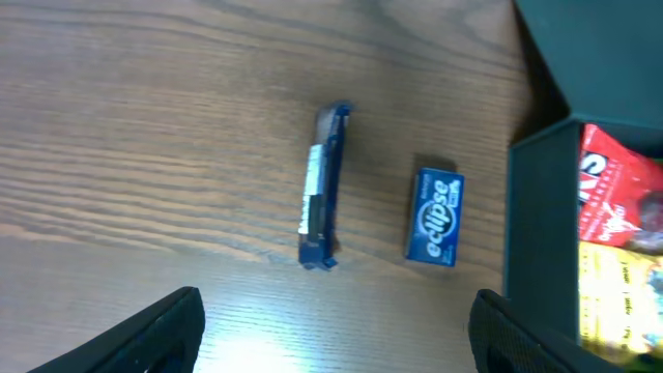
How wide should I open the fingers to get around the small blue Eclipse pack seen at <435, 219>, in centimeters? ~4 cm
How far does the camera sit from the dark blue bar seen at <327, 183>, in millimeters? ~271 mm
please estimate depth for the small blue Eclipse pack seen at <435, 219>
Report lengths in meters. ~0.27 m
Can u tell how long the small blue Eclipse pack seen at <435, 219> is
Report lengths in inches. ~3 in
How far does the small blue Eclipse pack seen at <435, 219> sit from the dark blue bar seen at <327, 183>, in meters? ~0.09 m
